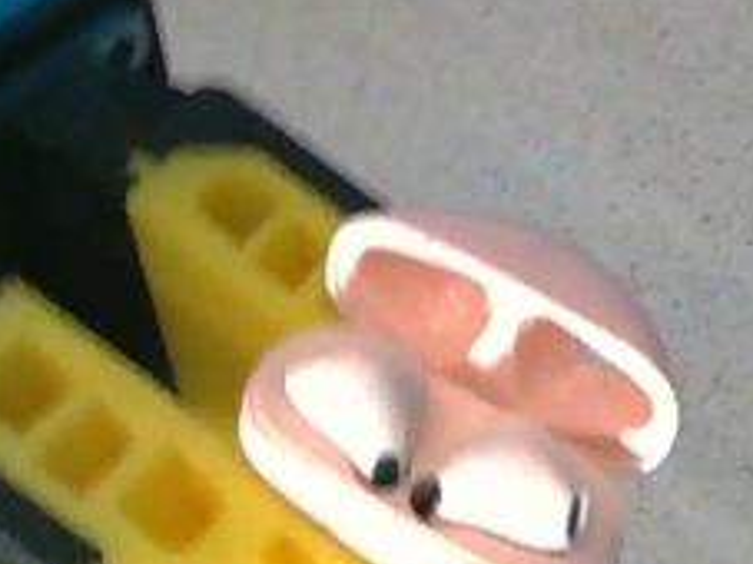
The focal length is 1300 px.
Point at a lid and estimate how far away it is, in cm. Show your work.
Location: (502, 306)
Opposite edges: (343, 226), (673, 397)
Apparent span = sqrt((673 - 343)**2 + (397 - 226)**2) = 372 px
Actual span ~ 4.4 cm
Distance from the camera = focal length * actual span / apparent span = 1300 * 4.4 / 372 = 15.4 cm
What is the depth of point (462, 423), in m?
0.152
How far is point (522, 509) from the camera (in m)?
0.143
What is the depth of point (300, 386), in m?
0.150
